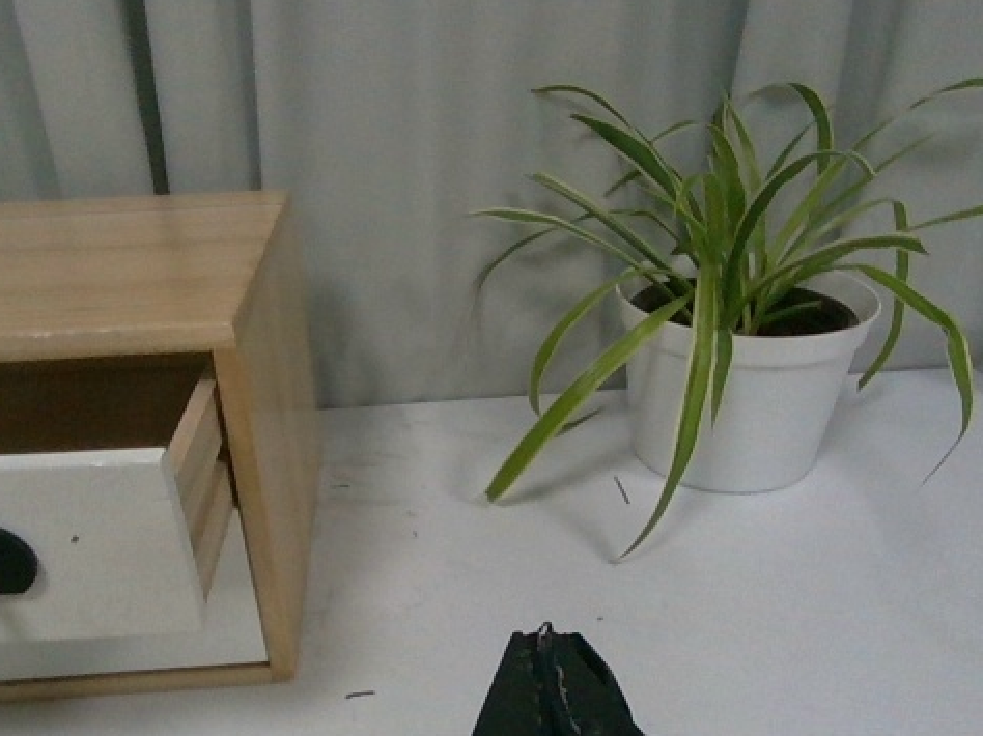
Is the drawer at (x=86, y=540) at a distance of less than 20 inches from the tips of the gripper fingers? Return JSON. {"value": true}
